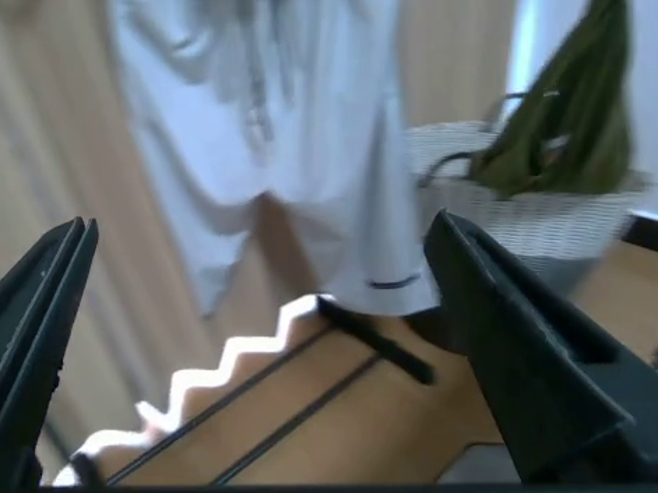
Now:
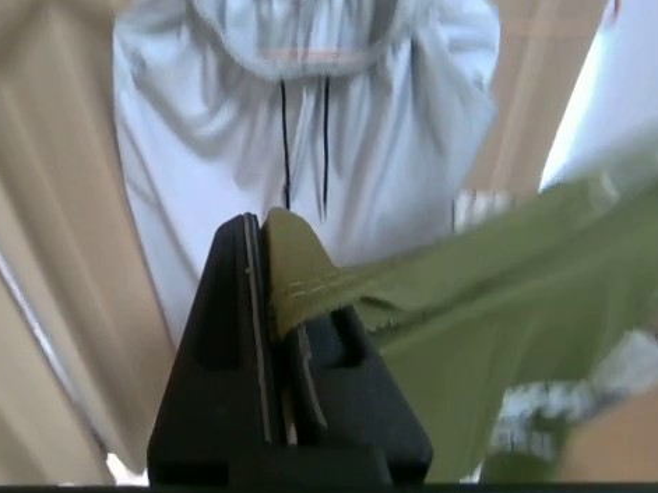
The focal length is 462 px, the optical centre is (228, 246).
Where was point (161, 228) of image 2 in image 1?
[162, 152]
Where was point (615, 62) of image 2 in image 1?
[548, 2]
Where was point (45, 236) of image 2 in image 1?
[66, 168]
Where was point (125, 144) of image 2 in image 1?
[126, 78]
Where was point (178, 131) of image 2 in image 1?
[167, 60]
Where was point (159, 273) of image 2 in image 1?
[165, 197]
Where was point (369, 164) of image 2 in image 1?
[320, 51]
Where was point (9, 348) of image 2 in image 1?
hidden
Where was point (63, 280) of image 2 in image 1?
[84, 209]
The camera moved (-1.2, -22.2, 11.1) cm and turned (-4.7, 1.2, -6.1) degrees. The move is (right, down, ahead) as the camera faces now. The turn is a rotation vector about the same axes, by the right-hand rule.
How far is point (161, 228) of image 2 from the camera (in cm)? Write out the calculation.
Same point in image 1: (162, 152)
Lens distortion: small
Corrected for the turn = (162, 152) rotated by (4.7, -1.2, 6.1) degrees = (163, 104)
Parallax in y = 104 - 228 = -124 px
Pixels from centre = 104 - 246 = -142 px
Depth = (focal length × move down - pixels from centre × move ahead) / parallax = (462 × (-22.2) - (-142) × 11.1) / (-124) = (-10256.4 - (-1576.2)) / (-124) = -8680.2 / (-124) = 70.0 cm
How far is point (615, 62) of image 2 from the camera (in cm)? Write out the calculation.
Same point in image 1: (548, 2)
Lens distortion: small
Corrected for the turn = (548, 2) rotated by (4.7, -1.2, 6.1) degrees = (575, -8)
Parallax in y = -8 - 62 = -70 px
Pixels from centre = -8 - 246 = -254 px
Depth = (focal length × move down - pixels from centre × move ahead) / parallax = (462 × (-22.2) - (-254) × 11.1) / (-70) = (-10256.4 - (-2819.4)) / (-70) = -7437 / (-70) = 106.2 cm
